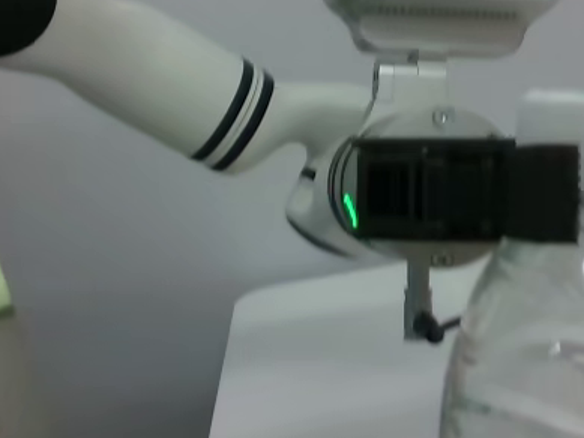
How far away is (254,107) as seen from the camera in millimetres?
457

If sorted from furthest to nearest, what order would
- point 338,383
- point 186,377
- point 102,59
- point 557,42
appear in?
point 186,377 > point 557,42 > point 338,383 > point 102,59

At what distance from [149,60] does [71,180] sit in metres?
0.43

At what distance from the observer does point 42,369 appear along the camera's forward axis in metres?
0.92

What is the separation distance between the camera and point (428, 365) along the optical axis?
0.66 meters

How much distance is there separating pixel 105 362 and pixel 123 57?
541 mm

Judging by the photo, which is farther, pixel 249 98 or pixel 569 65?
pixel 569 65

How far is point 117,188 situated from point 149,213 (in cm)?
3.7

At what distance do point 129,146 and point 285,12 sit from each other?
187 millimetres

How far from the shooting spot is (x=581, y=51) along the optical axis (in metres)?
0.80

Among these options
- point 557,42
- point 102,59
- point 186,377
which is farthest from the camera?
point 186,377

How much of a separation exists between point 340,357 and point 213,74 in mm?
311

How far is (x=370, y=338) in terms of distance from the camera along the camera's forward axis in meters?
0.71

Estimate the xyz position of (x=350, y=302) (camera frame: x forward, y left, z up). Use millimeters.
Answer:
(788, -51, -72)

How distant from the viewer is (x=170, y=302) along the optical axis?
0.89 m

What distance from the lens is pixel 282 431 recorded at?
61.2 cm

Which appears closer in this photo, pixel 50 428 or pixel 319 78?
pixel 319 78

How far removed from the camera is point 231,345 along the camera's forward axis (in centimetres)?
75.5

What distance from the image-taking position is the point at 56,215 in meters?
0.86

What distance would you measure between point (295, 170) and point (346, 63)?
109 millimetres

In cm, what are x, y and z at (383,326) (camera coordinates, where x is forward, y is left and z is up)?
(73.1, -7.3, -8.6)

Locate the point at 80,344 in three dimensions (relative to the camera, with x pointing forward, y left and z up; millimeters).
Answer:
(907, 205, -121)

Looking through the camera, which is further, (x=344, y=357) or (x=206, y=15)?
(x=206, y=15)
